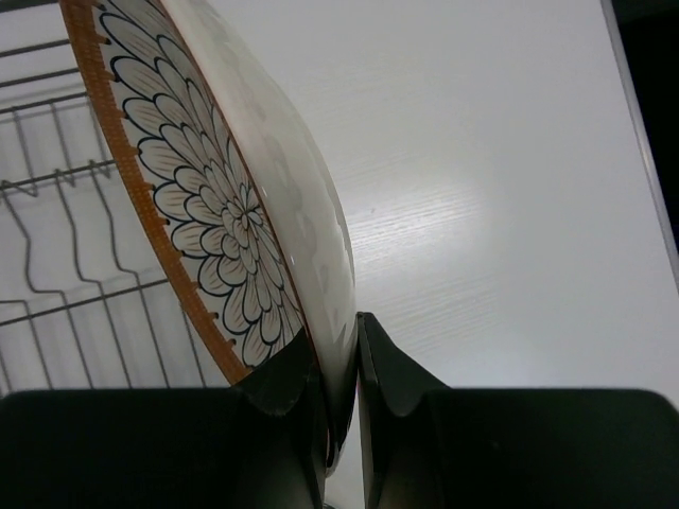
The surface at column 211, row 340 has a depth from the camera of 9.3 inches.
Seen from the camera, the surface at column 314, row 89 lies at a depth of 15.4 inches.
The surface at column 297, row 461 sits 2.4 inches from the camera.
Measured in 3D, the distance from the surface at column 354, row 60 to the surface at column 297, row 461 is 15.7 inches.
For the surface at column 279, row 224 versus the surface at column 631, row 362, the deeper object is the surface at column 631, row 362.
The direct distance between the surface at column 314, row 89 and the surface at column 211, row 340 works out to 10.3 inches.
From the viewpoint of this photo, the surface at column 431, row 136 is 15.8 inches away.
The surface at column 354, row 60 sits 15.6 inches from the camera.
